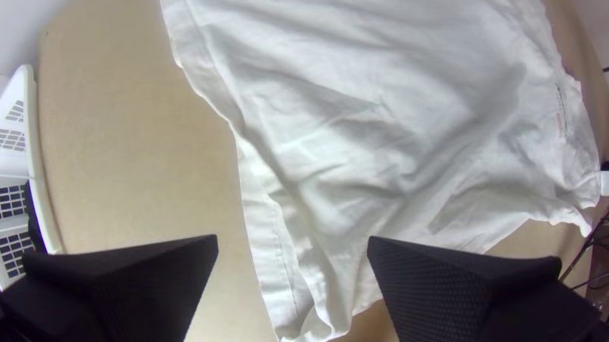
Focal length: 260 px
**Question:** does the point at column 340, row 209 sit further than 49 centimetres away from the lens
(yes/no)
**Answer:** no

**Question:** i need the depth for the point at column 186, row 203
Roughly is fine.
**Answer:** 23 centimetres

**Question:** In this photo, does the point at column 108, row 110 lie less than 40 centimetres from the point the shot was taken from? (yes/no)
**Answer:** yes

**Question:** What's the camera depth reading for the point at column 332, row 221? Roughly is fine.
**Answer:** 22 centimetres

